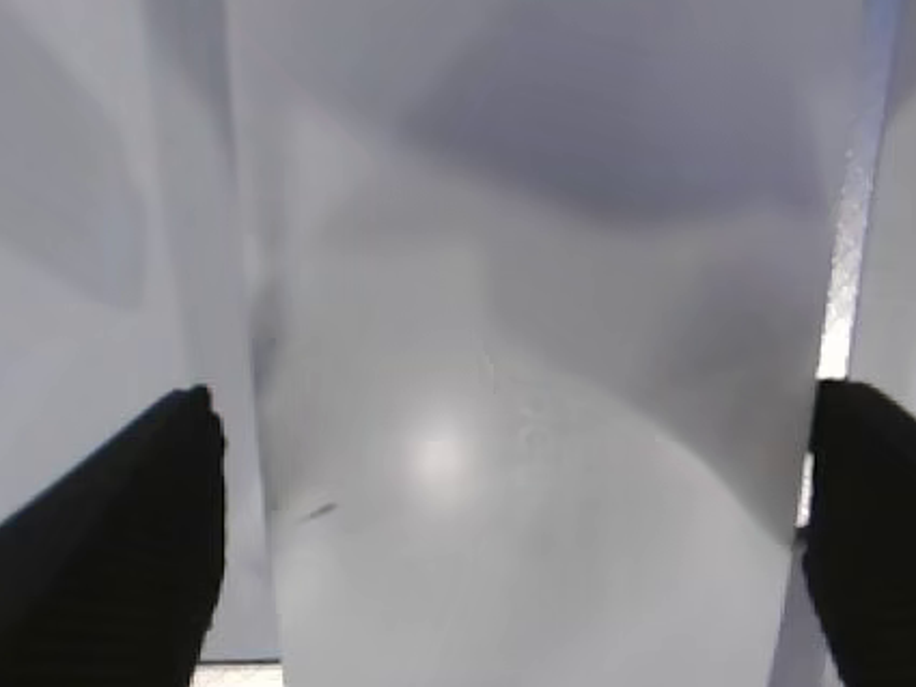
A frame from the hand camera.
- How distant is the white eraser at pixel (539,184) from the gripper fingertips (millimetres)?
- Close to 33 mm.
